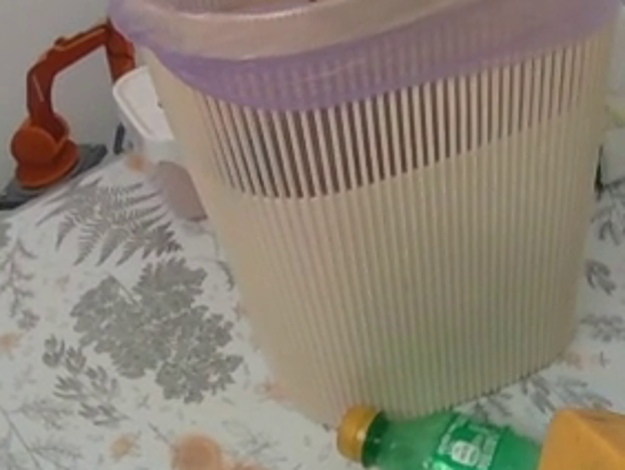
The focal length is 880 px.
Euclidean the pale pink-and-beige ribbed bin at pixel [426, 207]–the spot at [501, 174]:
0.040 meters
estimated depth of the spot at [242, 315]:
0.635 meters
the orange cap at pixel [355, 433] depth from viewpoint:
0.500 meters
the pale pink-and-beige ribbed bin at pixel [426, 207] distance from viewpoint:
0.425 meters
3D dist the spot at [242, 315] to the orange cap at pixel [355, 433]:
0.161 meters
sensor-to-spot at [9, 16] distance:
0.748 meters
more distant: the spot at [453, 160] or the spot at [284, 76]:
The spot at [453, 160]
